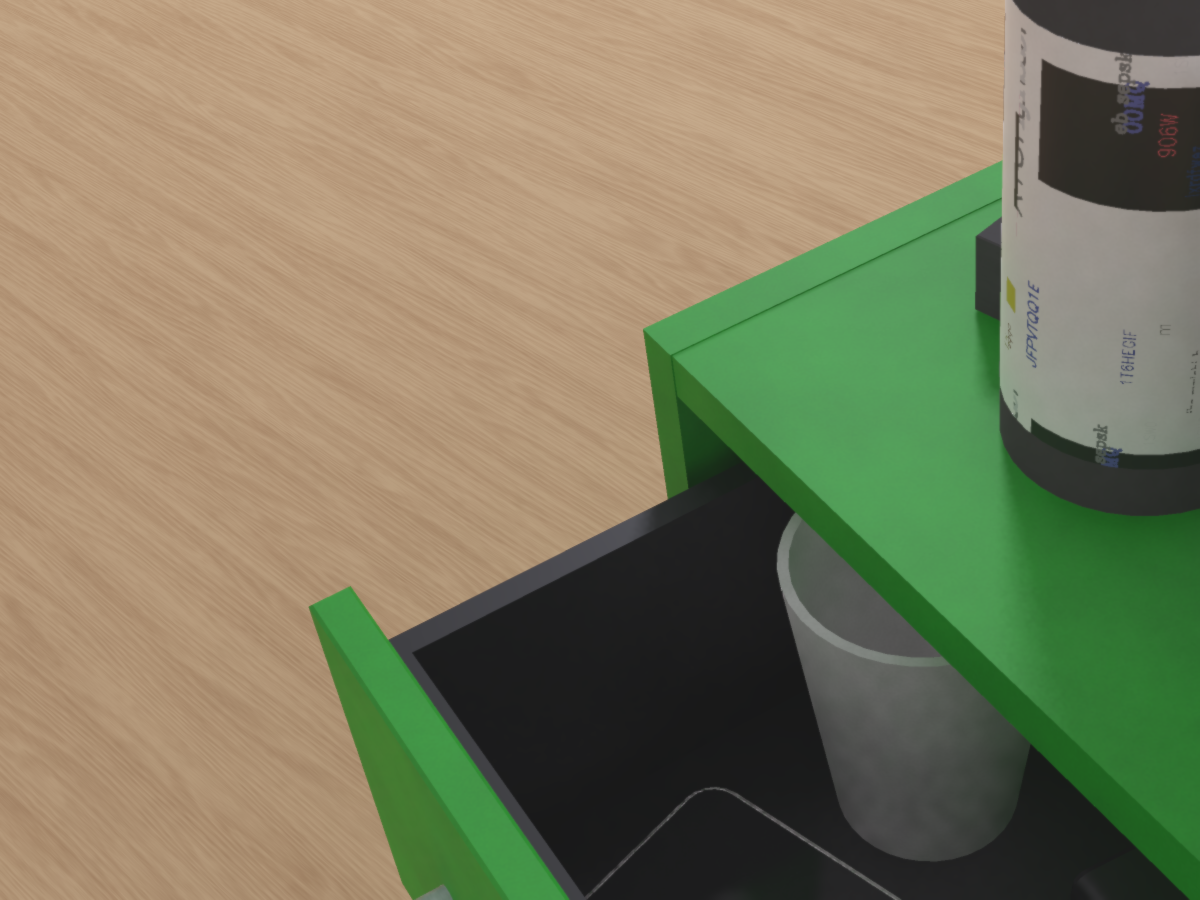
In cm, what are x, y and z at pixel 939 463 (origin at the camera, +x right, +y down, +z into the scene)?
(8.3, 0.3, 46.8)

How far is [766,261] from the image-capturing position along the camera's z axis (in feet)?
3.359

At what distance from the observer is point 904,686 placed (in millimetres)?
480

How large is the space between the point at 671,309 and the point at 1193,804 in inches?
25.21

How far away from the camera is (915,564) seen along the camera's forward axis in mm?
444

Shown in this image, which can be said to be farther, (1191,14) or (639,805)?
(639,805)

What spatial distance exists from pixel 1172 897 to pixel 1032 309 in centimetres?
17.7

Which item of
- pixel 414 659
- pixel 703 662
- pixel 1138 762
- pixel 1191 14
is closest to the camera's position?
pixel 1191 14

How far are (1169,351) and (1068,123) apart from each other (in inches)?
2.34

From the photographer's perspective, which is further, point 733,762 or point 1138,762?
point 733,762

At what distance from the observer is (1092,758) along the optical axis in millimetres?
397

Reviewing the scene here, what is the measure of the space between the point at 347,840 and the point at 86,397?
0.347m

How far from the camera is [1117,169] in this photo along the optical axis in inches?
15.16

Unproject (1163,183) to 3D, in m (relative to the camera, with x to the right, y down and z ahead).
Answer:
(0.113, -0.054, 0.384)

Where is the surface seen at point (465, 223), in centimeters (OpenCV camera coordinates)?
(-7.7, -12.9, 108.7)

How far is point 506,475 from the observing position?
3.033 ft

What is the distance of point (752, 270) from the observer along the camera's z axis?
101.9 centimetres

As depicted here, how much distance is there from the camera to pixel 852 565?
46.5 cm

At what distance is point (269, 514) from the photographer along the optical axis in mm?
926

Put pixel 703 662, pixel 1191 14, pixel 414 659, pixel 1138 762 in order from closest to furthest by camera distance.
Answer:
pixel 1191 14
pixel 1138 762
pixel 414 659
pixel 703 662

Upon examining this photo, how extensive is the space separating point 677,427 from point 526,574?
6.0 centimetres

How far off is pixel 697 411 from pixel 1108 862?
164mm
